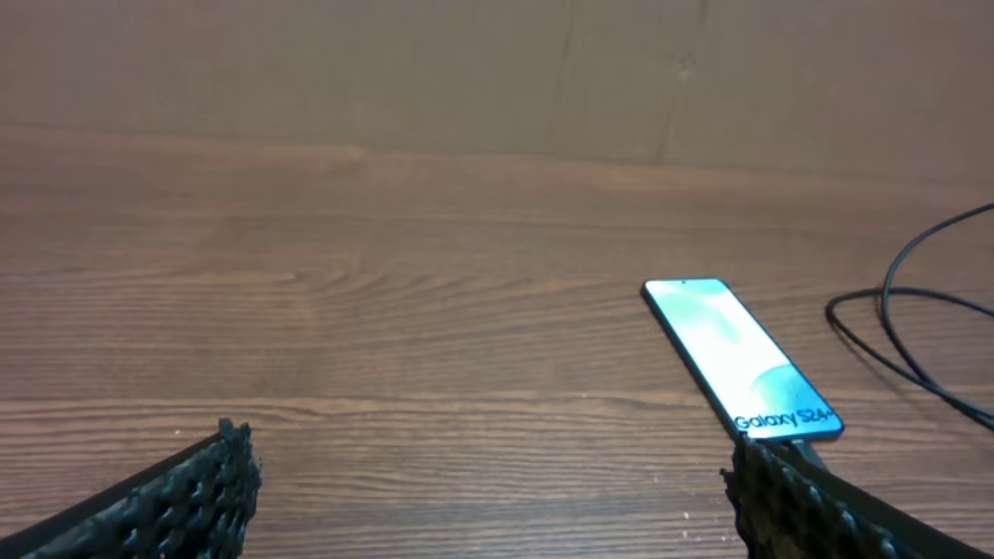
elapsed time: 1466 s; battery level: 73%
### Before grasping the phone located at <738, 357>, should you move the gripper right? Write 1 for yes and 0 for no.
1

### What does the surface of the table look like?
It is brown with a streaky wood grain running across it.

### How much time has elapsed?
The elapsed time is 1466 s.

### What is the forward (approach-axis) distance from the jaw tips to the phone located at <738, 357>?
22.3 centimetres

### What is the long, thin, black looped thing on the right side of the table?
A black cable

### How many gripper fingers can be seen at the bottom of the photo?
Two

